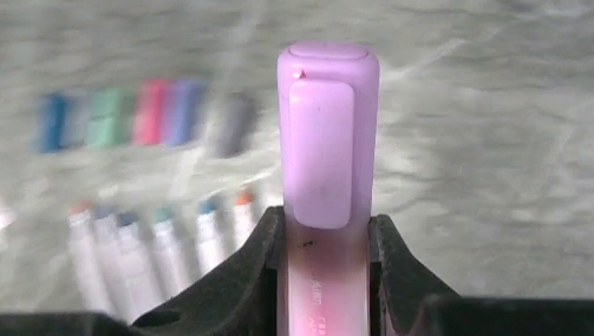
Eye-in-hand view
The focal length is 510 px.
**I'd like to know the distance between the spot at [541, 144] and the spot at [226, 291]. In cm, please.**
16.3 cm

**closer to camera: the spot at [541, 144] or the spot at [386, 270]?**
the spot at [386, 270]

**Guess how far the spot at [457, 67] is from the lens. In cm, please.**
20.4 cm

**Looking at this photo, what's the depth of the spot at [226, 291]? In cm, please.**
9.1 cm

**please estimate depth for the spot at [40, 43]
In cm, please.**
26.9 cm

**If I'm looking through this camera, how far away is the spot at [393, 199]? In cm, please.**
23.4 cm

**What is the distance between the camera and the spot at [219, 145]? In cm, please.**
25.5 cm

